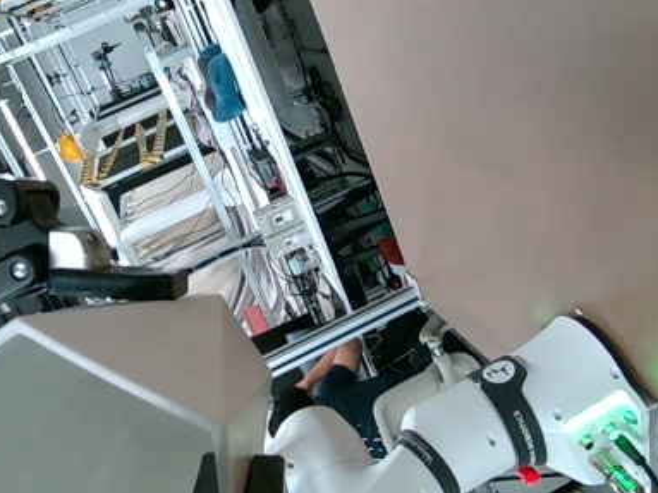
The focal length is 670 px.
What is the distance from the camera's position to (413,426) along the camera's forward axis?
2.610ft

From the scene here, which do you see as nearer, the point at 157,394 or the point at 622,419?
the point at 157,394

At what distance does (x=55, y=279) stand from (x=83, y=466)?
66 mm

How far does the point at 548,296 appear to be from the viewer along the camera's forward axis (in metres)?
0.876

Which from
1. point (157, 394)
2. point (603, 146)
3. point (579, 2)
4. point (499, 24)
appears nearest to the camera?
point (157, 394)

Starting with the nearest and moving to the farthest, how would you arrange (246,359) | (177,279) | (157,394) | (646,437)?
(157,394) → (246,359) → (177,279) → (646,437)

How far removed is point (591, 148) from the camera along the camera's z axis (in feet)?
2.104

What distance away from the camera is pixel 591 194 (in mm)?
677

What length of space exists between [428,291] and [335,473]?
690 mm

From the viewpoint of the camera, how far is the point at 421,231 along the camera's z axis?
126.8 centimetres

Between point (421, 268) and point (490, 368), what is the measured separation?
0.571m

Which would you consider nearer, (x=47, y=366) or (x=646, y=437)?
(x=47, y=366)

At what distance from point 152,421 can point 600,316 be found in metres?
0.676

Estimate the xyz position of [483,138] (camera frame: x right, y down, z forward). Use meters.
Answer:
(0.192, -0.136, 0.847)

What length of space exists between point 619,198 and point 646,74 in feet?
0.463

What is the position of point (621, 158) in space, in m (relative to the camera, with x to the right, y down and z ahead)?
(0.258, -0.078, 0.606)

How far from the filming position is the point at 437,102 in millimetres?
930

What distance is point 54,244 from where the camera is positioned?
0.723ft

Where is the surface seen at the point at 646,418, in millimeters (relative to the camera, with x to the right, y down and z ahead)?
(339, 184, 732)

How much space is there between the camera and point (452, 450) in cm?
76.8

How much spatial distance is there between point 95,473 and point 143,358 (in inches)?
2.16

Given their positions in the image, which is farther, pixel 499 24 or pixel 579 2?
pixel 499 24

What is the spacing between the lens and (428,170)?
1.083 meters
